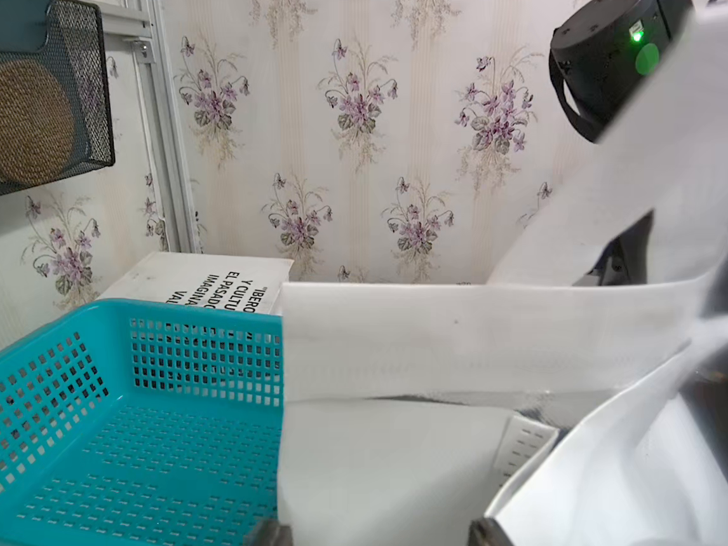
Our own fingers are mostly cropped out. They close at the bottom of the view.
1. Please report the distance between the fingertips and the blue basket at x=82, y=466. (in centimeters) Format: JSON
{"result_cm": 44.0}
